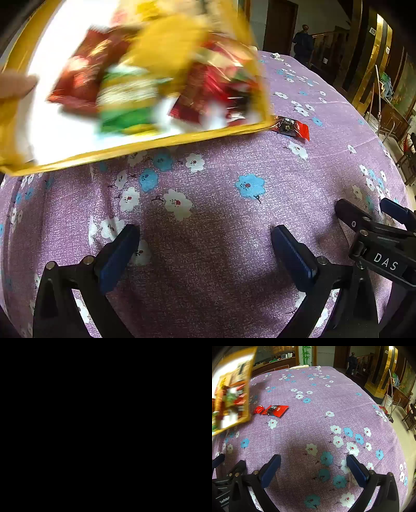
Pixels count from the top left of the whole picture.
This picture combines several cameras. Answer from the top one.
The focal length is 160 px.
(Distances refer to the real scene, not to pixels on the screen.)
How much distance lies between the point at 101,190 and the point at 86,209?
0.024 m

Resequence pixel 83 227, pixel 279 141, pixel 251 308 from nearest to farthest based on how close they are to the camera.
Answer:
1. pixel 251 308
2. pixel 83 227
3. pixel 279 141

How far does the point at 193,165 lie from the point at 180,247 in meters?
0.071

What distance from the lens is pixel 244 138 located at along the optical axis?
0.162 meters

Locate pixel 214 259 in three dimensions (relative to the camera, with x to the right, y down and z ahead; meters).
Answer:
(0.006, 0.054, 0.098)

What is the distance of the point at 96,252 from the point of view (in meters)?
0.092

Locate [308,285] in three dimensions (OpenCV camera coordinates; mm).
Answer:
(50, 51, 52)

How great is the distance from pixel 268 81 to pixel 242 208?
276 millimetres

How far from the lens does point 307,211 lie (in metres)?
0.116

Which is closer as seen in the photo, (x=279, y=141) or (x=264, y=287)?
(x=264, y=287)

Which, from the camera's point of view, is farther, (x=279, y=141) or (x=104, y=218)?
(x=279, y=141)

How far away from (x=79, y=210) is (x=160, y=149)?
3.98 inches

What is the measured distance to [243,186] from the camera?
13.1 cm

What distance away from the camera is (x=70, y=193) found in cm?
12.2

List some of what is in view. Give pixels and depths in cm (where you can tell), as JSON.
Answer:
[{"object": "purple flowered tablecloth", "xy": [221, 208], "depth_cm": 11.9}, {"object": "gold-rimmed tray", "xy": [161, 141]}, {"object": "red packet", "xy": [293, 128], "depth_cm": 16.2}]

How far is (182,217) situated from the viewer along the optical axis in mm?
115

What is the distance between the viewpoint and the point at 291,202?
121 mm

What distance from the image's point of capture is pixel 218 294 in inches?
3.30
